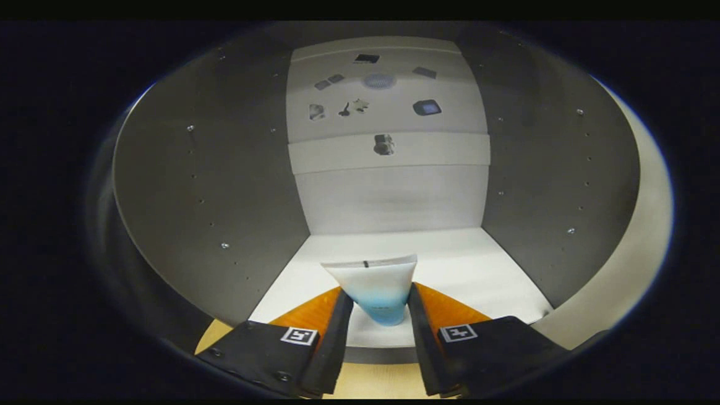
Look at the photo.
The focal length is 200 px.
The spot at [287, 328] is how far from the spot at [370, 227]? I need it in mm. The distance is about 363 millimeters.
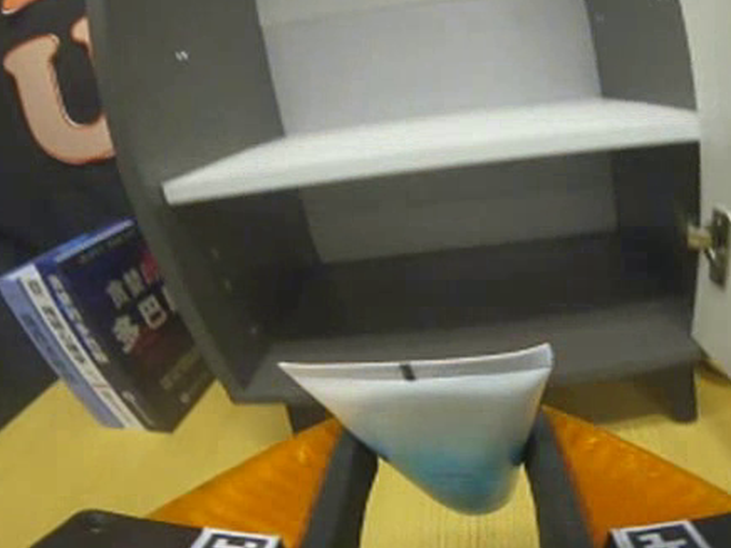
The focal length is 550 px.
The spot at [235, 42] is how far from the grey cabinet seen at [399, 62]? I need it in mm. The distance is about 205 millimeters.
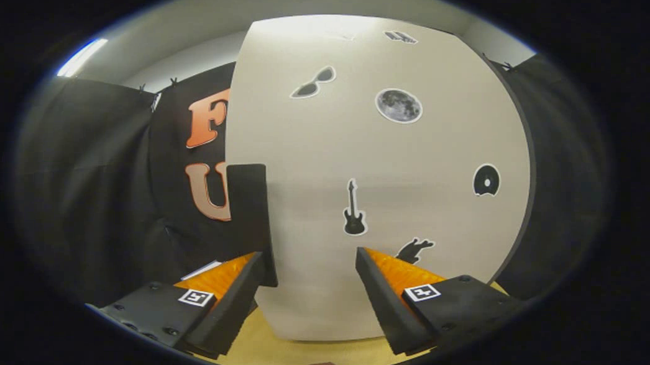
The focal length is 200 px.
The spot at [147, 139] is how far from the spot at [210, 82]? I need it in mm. The distance is about 583 millimeters.
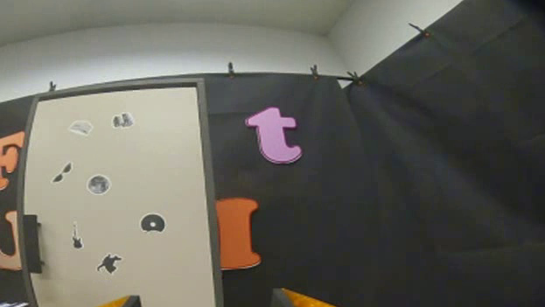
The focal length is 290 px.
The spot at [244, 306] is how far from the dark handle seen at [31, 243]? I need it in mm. The distance is about 801 millimeters.
